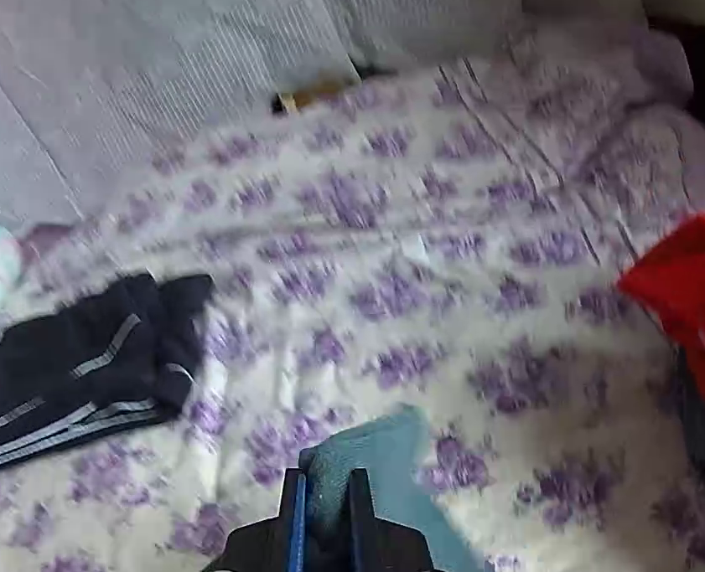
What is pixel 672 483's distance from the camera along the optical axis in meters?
0.230

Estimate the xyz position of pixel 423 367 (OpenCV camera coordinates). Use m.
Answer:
(0.051, 0.057, 0.361)

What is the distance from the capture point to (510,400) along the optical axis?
31.3 centimetres

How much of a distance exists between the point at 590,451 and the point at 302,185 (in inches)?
16.31

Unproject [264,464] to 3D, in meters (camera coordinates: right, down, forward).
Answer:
(-0.058, 0.116, 0.320)

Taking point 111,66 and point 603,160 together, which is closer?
point 603,160

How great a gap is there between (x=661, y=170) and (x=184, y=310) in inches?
19.63

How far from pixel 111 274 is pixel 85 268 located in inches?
2.59

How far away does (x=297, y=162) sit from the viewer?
58.6 centimetres

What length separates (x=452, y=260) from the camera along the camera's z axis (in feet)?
1.510

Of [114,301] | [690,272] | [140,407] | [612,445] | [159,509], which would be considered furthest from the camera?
[114,301]

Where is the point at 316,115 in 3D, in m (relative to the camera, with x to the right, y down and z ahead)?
(-0.042, -0.209, 0.607)

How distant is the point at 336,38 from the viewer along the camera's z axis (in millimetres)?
588

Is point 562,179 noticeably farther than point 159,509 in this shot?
Yes

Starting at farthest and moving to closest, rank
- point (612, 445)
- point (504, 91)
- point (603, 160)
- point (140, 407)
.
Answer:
point (504, 91) → point (603, 160) → point (140, 407) → point (612, 445)

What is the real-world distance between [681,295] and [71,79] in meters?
0.735

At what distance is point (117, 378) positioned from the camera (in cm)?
39.9

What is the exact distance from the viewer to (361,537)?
8.8 cm

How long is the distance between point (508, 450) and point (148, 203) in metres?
0.535

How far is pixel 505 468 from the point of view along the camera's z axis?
272 mm

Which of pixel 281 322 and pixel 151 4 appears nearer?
pixel 281 322

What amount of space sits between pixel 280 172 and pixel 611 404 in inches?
17.05

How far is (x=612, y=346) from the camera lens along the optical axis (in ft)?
1.072
